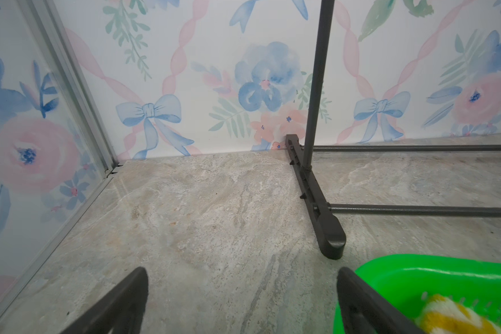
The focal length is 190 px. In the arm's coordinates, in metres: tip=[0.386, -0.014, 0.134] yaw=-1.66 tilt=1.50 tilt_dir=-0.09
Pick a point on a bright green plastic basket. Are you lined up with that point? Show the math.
Bright green plastic basket: pixel (438, 276)
Where the gripper would land if lowered vertically: below the image
Offset right in the image ~ 0.122 m
Offset up in the image ~ 0.016 m
Image right, in the arm's axes = (cos(yaw), sin(yaw)) = (cos(-1.66), sin(-1.66)) = (-0.089, -0.996)
Image up, in the arm's axes = (-sin(yaw), cos(yaw)) = (0.996, -0.089)
Move = offset right * image right + offset up * image up = 0.122 * (-0.089, -0.996) + 0.016 * (0.996, -0.089) = (0.005, -0.123) m
Target = tip + move = (0.386, -0.014) + (0.005, -0.123) = (0.391, -0.137) m
Length of the move = sqrt(0.005**2 + (-0.123)**2) = 0.123 m
Lined up (within 0.02 m)? 0.123 >= 0.02, so no
